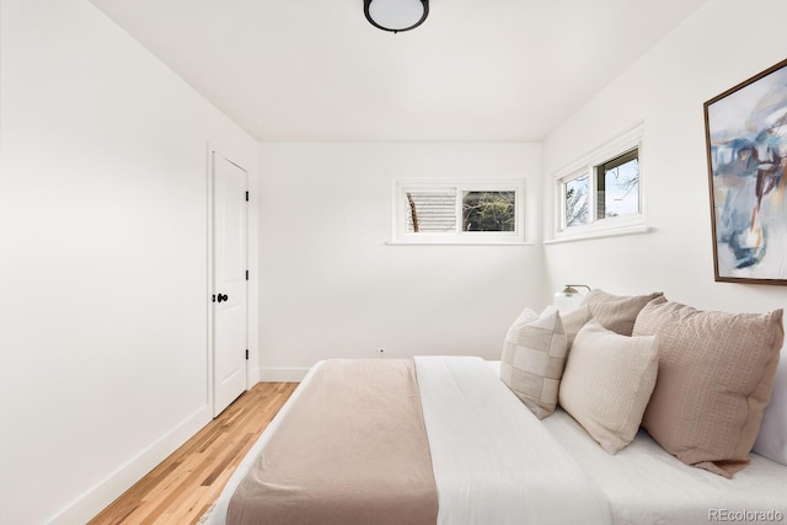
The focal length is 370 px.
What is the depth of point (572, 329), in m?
1.893
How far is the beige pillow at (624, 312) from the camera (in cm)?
175.8
